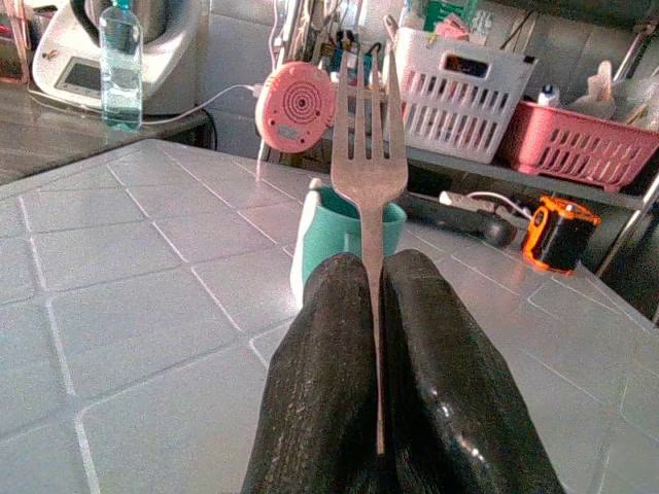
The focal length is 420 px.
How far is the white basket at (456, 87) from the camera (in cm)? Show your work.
True size ≈ 18.6 cm
Edge pixels: (442, 152), (467, 43)
Size in pixels = √((467 − 442)² + (152 − 43)²) = 112 px
Distance from the camera = focal length × true size / size in pixels = 420 × 18.6 / 112 = 69.8 cm
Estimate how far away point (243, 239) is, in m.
0.451
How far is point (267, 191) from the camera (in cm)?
62.4
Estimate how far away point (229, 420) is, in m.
0.228
